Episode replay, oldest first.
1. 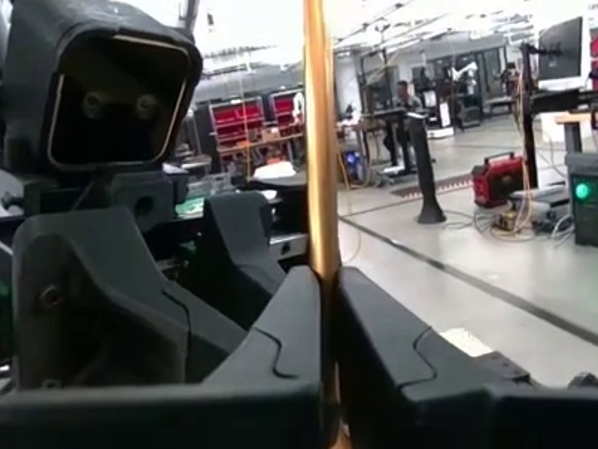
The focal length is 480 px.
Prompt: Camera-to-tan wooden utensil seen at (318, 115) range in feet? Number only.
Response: 0.3

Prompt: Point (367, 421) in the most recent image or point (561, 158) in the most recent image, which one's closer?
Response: point (367, 421) in the most recent image

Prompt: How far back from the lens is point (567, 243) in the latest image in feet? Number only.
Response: 11.0

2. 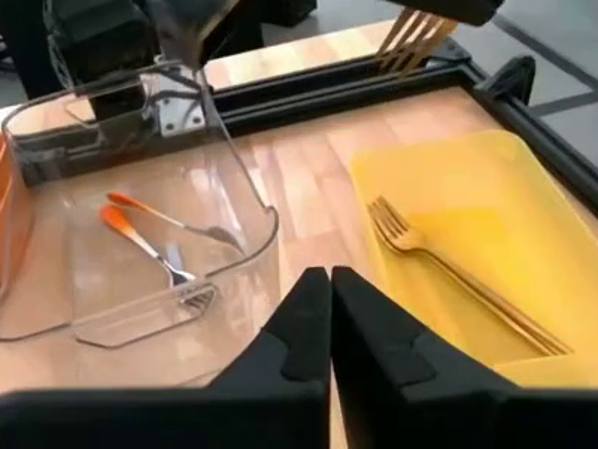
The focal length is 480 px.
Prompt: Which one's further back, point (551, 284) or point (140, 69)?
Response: point (140, 69)

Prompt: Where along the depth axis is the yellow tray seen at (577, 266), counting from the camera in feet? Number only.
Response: 1.0

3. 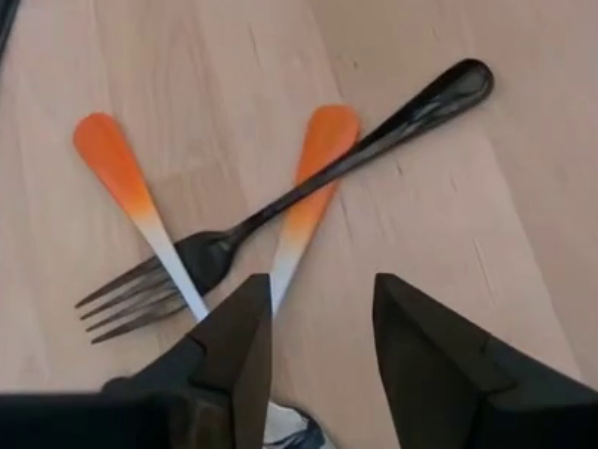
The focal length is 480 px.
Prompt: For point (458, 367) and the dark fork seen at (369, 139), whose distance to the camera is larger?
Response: dark fork seen at (369, 139)

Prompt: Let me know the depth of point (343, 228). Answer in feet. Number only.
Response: 0.6

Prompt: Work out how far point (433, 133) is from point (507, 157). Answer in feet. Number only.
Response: 0.1

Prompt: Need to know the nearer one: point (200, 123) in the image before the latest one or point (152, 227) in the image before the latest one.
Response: point (152, 227) in the image before the latest one

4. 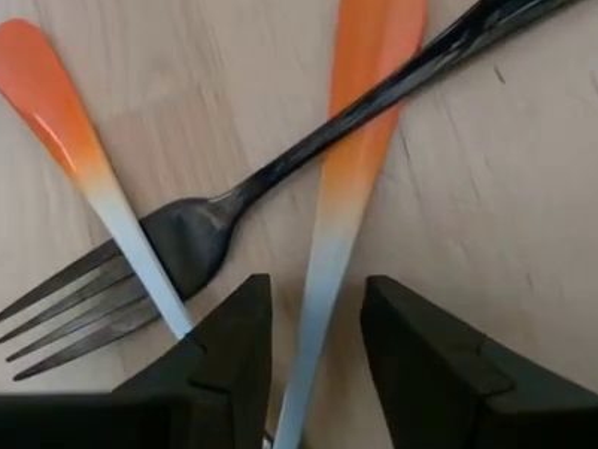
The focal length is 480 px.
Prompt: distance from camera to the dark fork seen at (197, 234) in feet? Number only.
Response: 0.4

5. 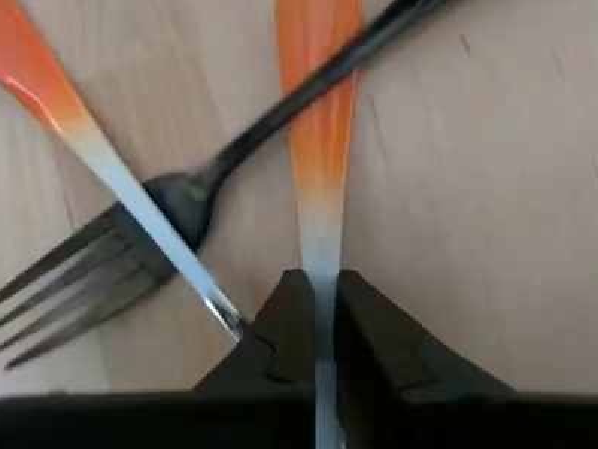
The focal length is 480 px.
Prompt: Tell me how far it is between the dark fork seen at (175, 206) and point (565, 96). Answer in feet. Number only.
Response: 0.3

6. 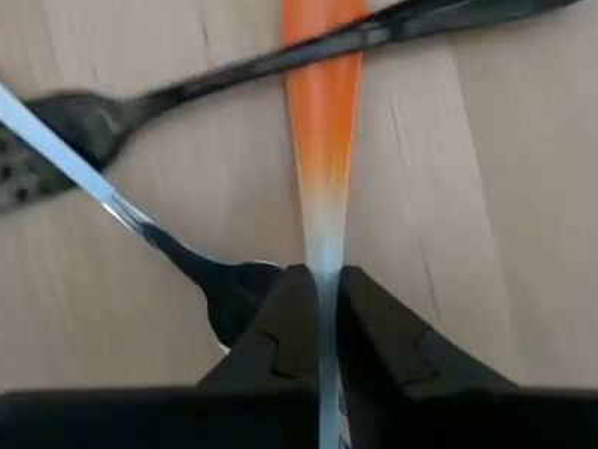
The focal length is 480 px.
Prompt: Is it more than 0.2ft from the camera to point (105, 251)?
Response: Yes

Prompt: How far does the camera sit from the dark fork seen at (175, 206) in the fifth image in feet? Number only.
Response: 0.4

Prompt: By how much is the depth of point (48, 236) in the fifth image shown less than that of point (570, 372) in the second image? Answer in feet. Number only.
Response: 0.4

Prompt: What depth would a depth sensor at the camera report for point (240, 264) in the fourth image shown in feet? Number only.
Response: 0.4

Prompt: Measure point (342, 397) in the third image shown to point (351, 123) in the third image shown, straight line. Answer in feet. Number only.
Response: 0.3

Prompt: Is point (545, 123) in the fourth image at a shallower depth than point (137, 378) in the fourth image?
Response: No

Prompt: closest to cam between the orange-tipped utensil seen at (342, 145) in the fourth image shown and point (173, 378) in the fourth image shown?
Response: point (173, 378) in the fourth image shown

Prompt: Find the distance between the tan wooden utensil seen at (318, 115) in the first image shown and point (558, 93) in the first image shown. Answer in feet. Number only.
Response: 13.8

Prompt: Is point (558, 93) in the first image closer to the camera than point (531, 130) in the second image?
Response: No

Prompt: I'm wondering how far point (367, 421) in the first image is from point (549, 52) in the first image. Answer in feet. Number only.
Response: 14.4

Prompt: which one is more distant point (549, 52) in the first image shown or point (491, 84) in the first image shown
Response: point (491, 84) in the first image shown

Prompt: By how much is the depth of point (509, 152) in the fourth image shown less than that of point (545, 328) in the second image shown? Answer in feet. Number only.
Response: 0.7

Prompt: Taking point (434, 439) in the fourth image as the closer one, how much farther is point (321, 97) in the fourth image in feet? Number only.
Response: 0.1

